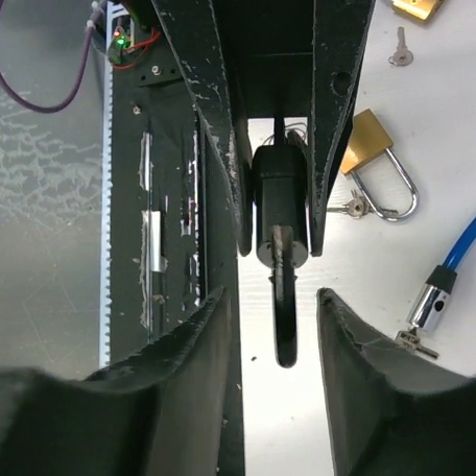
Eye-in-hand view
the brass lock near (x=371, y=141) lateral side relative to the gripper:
right
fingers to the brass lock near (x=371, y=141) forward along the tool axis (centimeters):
25.4
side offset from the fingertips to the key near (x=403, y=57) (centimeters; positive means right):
+13.0
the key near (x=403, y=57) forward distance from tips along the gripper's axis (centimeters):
33.4
